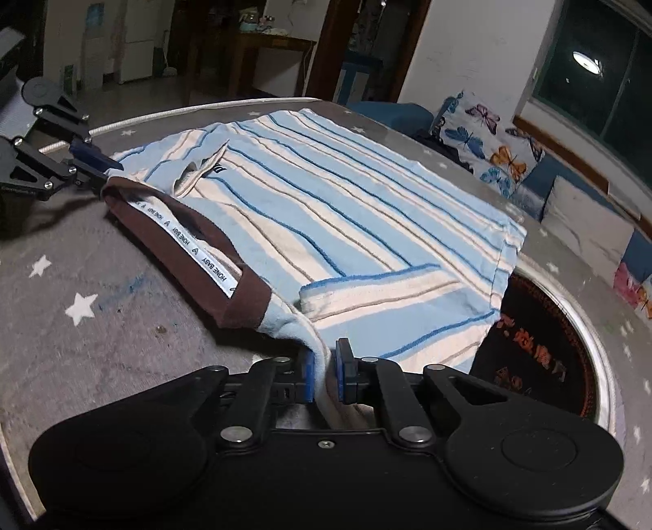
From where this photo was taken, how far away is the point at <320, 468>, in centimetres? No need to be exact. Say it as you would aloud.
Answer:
Five centimetres
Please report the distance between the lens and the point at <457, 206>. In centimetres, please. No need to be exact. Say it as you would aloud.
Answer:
Thirty-seven centimetres
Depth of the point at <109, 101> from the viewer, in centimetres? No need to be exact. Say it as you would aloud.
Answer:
Two hundred thirty-four centimetres
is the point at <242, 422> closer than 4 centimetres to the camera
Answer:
No
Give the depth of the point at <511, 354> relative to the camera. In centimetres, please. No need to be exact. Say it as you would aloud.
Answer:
Twenty-two centimetres
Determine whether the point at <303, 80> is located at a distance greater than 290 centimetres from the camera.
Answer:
No
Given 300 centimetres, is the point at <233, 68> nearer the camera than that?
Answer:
Yes
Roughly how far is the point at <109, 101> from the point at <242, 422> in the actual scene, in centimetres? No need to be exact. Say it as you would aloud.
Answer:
Three hundred eighty-three centimetres
